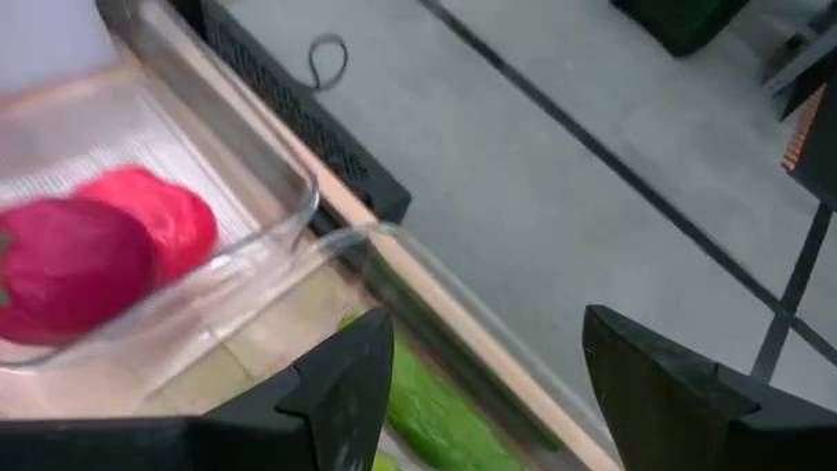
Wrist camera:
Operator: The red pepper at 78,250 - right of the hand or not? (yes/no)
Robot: no
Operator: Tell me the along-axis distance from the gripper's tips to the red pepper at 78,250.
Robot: 7.1 cm
